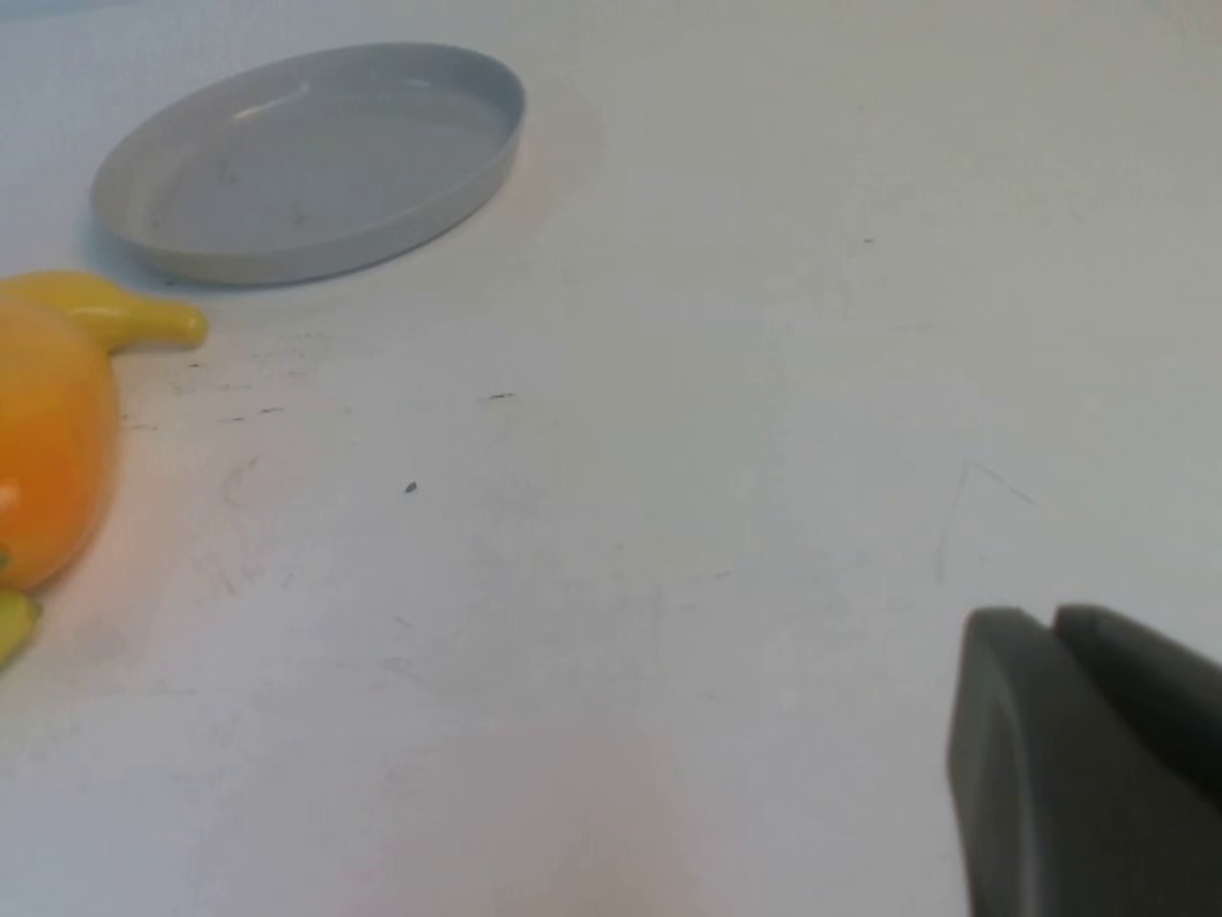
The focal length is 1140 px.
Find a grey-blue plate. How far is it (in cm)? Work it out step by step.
Position in the image: (312, 167)
Edge pixels: (100, 219), (524, 113)
Span in the image = sqrt((524 - 100)**2 + (219 - 113)**2) = 437 px
Physical span ~ 17.7 cm
Distance = focal length * physical span / span in the image = 1140 * 17.7 / 437 = 46.2 cm
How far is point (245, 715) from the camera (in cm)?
28.2
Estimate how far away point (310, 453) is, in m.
0.354
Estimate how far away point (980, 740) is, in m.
0.112
